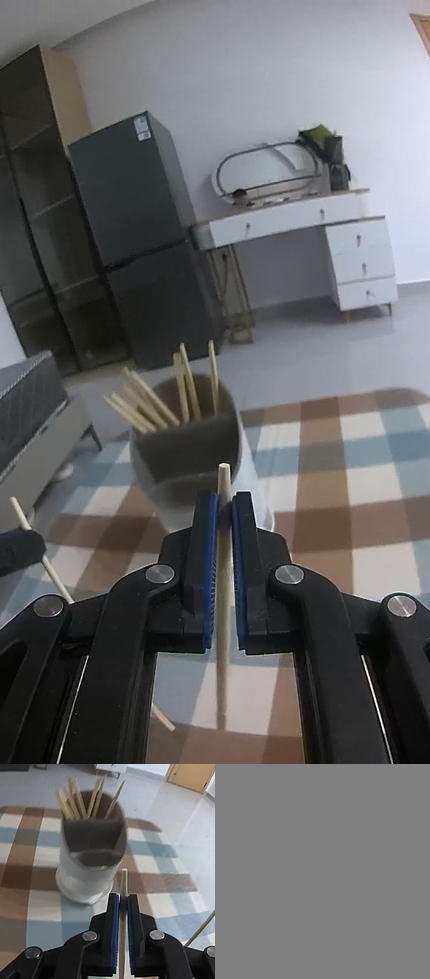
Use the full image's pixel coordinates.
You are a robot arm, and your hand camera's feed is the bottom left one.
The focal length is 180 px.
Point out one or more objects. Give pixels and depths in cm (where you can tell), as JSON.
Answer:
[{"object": "white utensil holder", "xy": [90, 870], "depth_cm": 27.1}, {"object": "single chopstick", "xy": [122, 938]}, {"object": "checked tablecloth", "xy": [9, 891], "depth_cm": 31.8}]

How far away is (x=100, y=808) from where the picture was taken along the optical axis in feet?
1.008

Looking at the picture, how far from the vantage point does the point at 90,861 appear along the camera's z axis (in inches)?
11.30

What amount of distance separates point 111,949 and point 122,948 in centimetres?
5.5

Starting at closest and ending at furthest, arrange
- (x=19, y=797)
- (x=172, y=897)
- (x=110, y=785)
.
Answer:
(x=172, y=897), (x=19, y=797), (x=110, y=785)

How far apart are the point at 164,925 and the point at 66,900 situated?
20.5 centimetres

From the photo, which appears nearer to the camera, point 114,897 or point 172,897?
point 114,897

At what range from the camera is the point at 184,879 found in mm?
476

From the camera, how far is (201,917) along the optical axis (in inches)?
15.58

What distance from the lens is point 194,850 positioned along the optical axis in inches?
50.78

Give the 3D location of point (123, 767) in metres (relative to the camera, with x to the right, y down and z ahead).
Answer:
(0.159, -1.114, 1.746)

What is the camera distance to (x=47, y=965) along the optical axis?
0.219 ft

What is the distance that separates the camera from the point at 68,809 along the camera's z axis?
0.270m

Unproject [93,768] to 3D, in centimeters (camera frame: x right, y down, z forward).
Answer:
(-18.5, -120.9, 192.6)

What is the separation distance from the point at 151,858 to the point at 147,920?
0.422 meters

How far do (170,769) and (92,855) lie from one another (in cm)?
268.4

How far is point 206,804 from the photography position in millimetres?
2322

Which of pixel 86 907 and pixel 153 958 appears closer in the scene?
pixel 153 958
